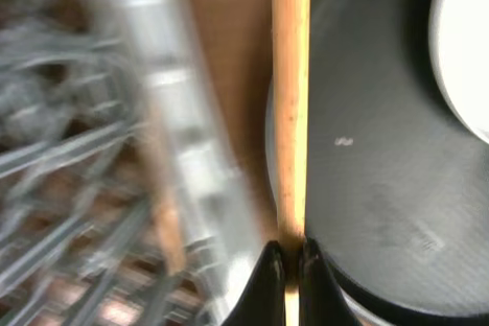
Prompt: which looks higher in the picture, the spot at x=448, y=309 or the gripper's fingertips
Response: the gripper's fingertips

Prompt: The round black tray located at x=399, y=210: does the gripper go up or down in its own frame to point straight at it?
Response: down

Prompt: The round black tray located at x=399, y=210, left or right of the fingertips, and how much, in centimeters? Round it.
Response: right by 8

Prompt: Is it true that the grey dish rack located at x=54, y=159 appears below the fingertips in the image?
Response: no

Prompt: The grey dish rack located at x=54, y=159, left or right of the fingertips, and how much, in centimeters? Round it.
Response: left by 16

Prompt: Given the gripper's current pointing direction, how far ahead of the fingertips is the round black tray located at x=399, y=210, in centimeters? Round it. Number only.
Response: 14

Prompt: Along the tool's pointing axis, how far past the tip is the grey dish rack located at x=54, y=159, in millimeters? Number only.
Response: 126

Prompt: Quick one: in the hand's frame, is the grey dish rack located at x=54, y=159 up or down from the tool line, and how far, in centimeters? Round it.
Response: down by 4

